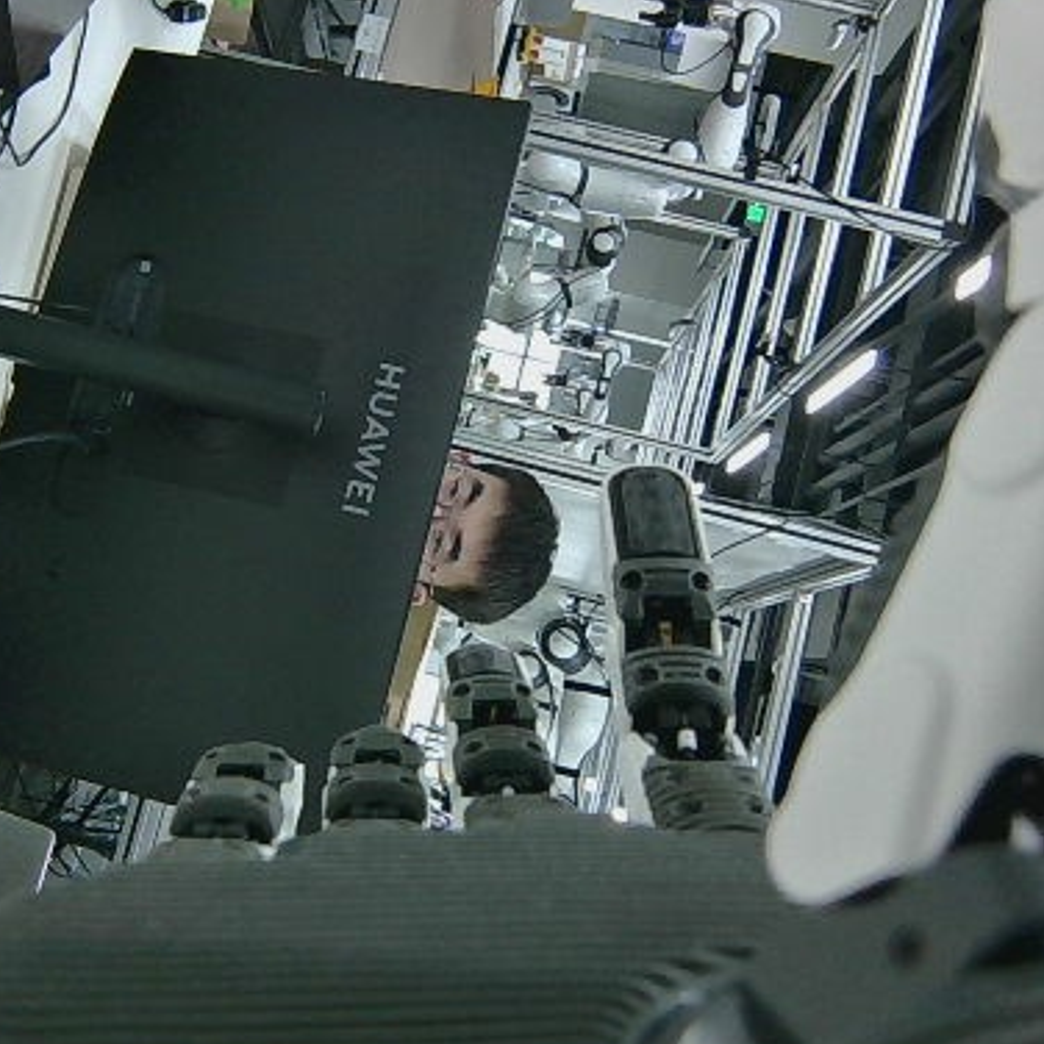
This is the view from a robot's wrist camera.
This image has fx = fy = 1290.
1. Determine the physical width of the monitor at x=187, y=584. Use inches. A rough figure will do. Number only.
12
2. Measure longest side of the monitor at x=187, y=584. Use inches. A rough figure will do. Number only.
20
